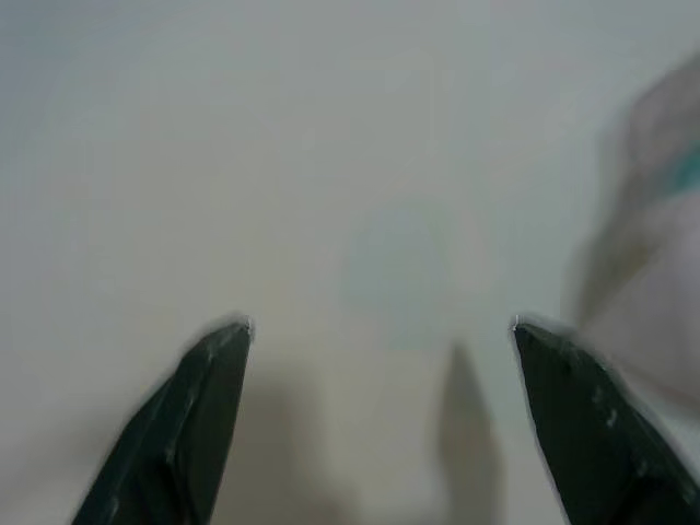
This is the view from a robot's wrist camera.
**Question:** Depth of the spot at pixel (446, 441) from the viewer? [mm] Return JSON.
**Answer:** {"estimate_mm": 133}

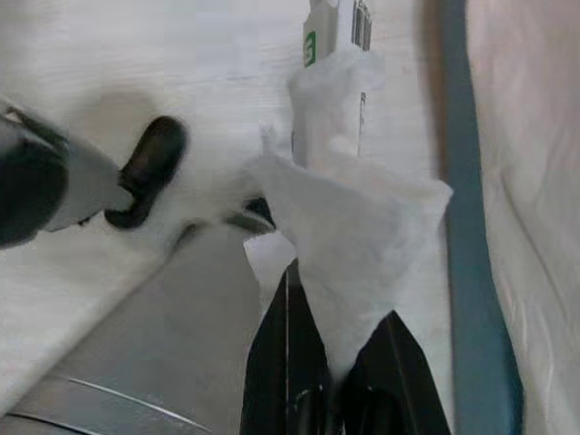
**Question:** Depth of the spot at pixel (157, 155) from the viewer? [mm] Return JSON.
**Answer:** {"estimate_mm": 612}

